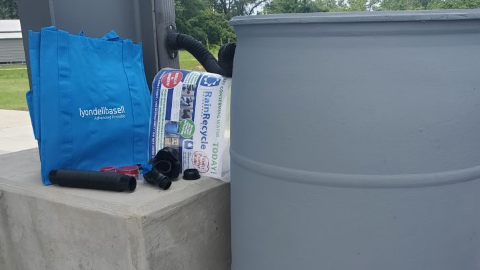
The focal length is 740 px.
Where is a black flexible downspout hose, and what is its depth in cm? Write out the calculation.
Pixel: (204, 53)
Endpoints: (166, 36), (232, 66)
Size in pixels = √((232 − 166)² + (66 − 36)²) = 72 px
True size ≈ 21.7 cm
Distance from the camera = focal length × true size ÷ size in pixels = 740 × 21.7 ÷ 72 = 223.0 cm
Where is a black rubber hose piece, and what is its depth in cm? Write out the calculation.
Pixel: (93, 180)
Endpoints: (49, 176), (136, 184)
Size in pixels = √((136 − 49)² + (184 − 176)²) = 87 px
True size ≈ 20.9 cm
Distance from the camera = focal length × true size ÷ size in pixels = 740 × 20.9 ÷ 87 = 177.8 cm
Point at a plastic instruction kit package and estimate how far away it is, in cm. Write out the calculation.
Pixel: (192, 120)
Endpoints: (173, 69), (215, 178)
Size in pixels = √((215 − 173)² + (178 − 69)²) = 117 px
True size ≈ 29.7 cm
Distance from the camera = focal length × true size ÷ size in pixels = 740 × 29.7 ÷ 117 = 187.8 cm
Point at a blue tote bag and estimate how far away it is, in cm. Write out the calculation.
Pixel: (87, 101)
Endpoints: (67, 33), (105, 165)
Size in pixels = √((105 − 67)² + (165 − 33)²) = 137 px
True size ≈ 34.4 cm
Distance from the camera = focal length × true size ÷ size in pixels = 740 × 34.4 ÷ 137 = 185.8 cm
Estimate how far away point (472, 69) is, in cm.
144.7
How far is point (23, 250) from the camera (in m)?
1.919
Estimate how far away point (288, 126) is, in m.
1.512
